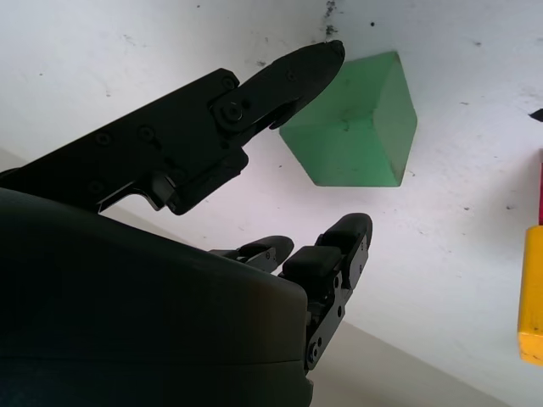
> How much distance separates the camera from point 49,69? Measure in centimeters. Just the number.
31.0
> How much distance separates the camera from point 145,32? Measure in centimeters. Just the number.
22.2
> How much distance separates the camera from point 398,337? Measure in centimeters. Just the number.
65.1
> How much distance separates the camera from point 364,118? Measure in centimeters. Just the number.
14.0
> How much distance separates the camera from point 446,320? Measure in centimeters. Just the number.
46.2
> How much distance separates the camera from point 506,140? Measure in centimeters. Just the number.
18.2
